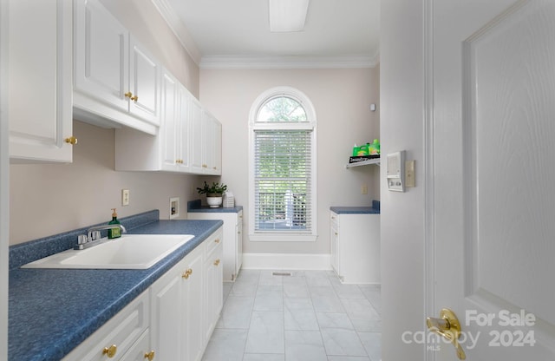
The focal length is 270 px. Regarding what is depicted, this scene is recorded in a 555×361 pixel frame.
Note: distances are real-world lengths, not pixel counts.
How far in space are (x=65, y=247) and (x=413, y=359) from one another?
172 centimetres

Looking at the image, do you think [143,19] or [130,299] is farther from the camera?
[143,19]

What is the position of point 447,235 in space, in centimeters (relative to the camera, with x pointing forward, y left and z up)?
(76, -48, -15)

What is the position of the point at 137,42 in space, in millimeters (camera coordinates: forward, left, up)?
(1583, 822, 812)

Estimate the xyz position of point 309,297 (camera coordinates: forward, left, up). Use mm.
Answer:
(2826, -332, -1222)

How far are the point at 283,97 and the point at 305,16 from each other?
3.89 ft

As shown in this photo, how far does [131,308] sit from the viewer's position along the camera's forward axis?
0.94m

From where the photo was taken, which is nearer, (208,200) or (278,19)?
(278,19)

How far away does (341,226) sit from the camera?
3221 mm

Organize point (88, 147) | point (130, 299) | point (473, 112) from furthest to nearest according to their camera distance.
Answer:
point (88, 147) > point (130, 299) > point (473, 112)

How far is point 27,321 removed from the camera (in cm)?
72

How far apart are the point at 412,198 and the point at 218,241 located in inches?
65.6

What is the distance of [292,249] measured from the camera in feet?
12.4

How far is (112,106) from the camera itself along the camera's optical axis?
133 cm

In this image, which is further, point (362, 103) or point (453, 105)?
point (362, 103)

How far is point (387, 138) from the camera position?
136cm

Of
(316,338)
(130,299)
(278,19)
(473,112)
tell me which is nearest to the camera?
(473,112)

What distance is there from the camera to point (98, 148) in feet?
5.57

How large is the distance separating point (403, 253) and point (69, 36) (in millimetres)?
1575

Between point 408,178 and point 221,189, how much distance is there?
9.20ft

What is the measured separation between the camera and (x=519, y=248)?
51 cm

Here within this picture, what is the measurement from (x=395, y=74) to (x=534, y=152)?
87cm

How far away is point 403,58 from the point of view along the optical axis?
3.74 feet
